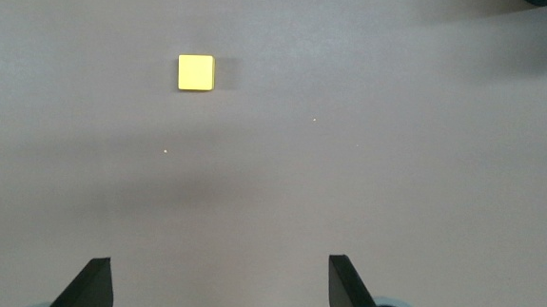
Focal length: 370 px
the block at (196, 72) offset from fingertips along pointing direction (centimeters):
40
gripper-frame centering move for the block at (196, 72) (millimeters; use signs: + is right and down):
(-57, -98)
